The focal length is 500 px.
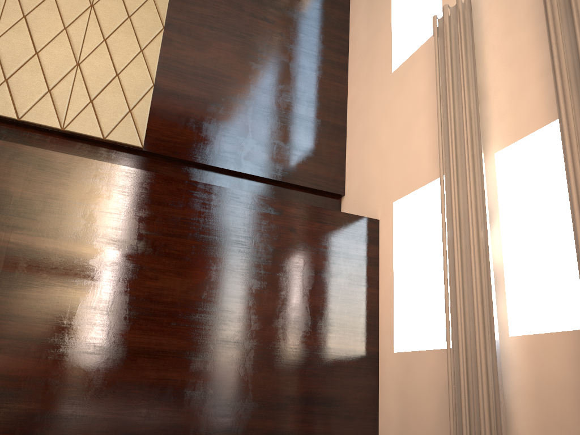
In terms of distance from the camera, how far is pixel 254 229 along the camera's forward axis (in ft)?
11.8

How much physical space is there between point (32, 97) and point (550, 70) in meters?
3.52

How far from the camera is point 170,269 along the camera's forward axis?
3.28 metres

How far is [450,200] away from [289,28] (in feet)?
9.00

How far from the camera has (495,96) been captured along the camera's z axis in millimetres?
3052

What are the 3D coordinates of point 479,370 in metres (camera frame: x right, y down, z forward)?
(0.99, 0.80, 2.64)

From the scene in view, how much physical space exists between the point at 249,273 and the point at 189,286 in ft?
1.40

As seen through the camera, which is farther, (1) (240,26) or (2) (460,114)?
(1) (240,26)

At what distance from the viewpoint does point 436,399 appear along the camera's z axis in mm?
3043

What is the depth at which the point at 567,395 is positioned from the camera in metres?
2.25

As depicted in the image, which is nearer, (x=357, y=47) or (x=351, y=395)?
(x=351, y=395)

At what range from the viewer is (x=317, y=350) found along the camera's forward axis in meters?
3.52

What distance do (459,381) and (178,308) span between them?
175 centimetres

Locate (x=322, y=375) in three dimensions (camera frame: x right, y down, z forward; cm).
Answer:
(23, 110, 349)

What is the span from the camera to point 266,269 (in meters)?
3.54

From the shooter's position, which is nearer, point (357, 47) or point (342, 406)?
point (342, 406)

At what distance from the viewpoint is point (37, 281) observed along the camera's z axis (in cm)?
295

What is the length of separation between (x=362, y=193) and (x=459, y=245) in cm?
153

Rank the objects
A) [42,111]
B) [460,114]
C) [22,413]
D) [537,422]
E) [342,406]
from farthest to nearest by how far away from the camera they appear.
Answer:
[42,111] > [342,406] > [460,114] > [22,413] > [537,422]

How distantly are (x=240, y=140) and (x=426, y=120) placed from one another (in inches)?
63.7

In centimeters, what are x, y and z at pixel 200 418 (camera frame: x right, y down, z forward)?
(-55, 124, 310)

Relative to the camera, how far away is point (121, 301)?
10.2 feet

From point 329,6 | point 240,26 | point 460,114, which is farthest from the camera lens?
point 329,6
